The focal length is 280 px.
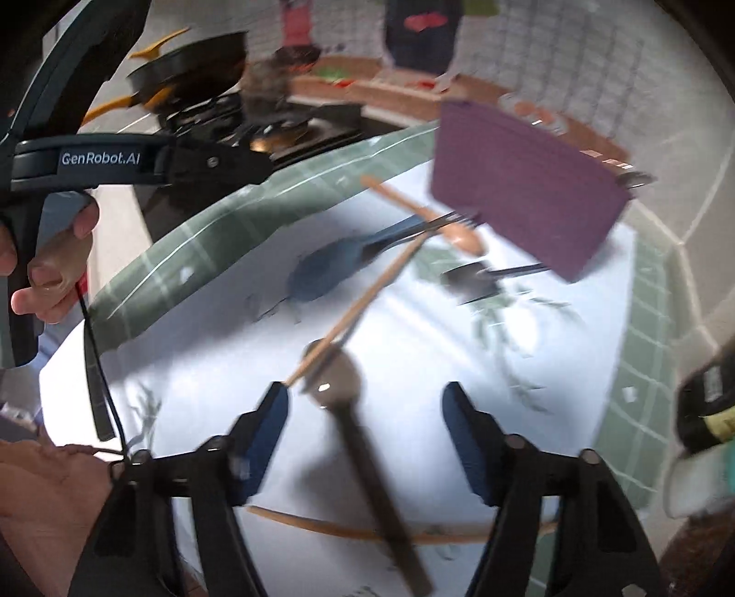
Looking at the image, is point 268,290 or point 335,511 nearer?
point 335,511

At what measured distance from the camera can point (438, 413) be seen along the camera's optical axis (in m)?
0.155

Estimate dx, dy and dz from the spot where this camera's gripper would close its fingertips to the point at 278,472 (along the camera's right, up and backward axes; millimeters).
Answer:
(-50, -52, -3)

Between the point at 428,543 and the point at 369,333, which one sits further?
the point at 369,333

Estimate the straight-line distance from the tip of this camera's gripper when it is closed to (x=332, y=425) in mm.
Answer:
40

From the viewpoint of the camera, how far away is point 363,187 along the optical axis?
284mm

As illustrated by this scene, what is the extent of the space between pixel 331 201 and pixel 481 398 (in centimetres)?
22.3

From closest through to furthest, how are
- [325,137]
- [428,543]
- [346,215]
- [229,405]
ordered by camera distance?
[428,543], [229,405], [346,215], [325,137]

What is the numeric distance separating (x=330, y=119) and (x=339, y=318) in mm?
350

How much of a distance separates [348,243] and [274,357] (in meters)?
0.107

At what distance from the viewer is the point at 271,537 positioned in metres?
0.108

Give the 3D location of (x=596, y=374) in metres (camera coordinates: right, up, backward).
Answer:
(0.185, -0.050, -0.167)

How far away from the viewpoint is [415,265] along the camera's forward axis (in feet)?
0.730

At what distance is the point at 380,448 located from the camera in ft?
0.471

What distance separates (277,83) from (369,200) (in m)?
0.723

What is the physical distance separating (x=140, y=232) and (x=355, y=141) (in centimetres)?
31.9

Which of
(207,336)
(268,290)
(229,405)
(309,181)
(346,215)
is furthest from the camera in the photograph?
(309,181)

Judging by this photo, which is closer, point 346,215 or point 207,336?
point 207,336

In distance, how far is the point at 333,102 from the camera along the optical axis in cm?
51.9

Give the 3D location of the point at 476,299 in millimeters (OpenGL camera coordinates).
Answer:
(84, 10, -205)

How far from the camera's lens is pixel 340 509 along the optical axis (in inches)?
4.84

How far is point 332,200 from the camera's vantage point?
0.878 ft

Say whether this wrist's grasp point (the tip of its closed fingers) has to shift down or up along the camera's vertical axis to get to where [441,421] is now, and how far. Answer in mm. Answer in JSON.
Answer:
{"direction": "down", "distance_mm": 27}

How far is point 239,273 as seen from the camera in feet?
0.698

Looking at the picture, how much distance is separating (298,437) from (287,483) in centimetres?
2.8

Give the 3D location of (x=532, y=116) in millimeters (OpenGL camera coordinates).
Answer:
(259, 305, -305)

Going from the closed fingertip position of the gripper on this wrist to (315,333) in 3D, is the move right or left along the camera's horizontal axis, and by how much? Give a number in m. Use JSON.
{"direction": "left", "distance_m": 0.035}
